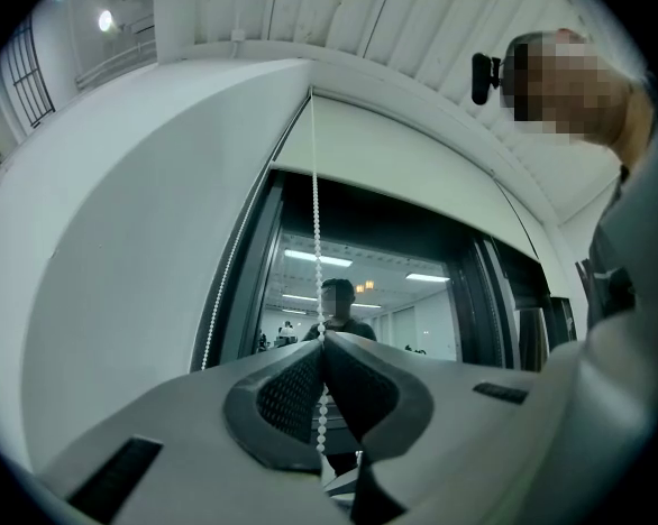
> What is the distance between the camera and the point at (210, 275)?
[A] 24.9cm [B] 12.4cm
A
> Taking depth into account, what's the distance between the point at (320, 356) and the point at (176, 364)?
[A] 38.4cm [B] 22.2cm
B
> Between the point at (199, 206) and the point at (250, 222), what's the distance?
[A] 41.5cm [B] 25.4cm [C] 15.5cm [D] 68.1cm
C
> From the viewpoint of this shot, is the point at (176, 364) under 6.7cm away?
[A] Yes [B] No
B
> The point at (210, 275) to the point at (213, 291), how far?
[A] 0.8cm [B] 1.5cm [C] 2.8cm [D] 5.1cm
C
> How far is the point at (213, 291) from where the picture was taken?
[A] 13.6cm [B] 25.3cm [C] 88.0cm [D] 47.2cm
B
